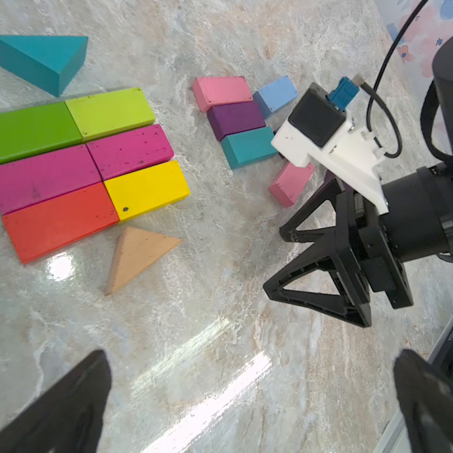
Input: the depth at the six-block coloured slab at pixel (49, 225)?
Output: 19.0 cm
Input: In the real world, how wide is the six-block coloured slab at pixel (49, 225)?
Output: 2.9 cm
